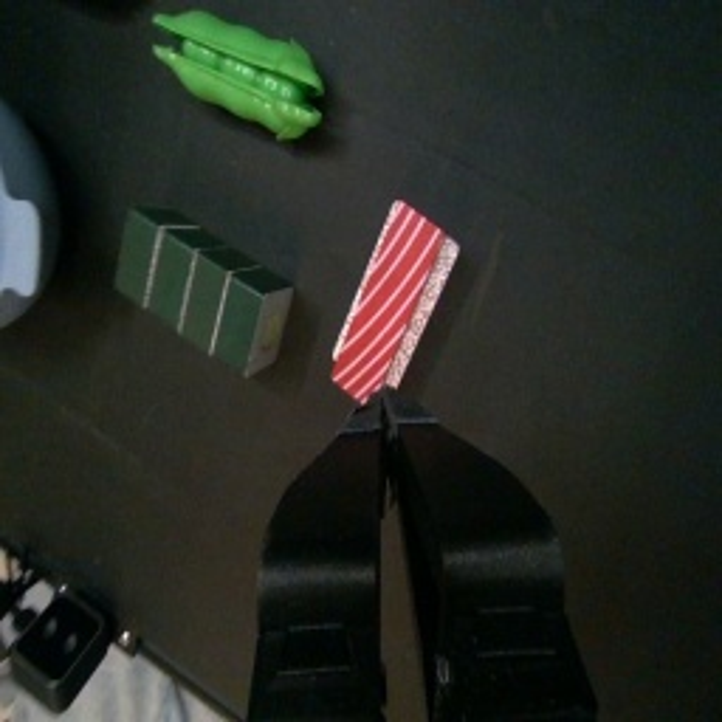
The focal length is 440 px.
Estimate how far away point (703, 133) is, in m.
0.195
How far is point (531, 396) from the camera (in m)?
0.228
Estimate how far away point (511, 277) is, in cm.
22.3
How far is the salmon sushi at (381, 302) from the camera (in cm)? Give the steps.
True size ≈ 3.6 cm
Edge pixels: (356, 291), (426, 322)
Apparent size = sqrt((426 - 356)^2 + (322 - 291)^2) = 77 px
Distance = focal length * true size / apparent size = 440 * 3.6 / 77 = 20.6 cm
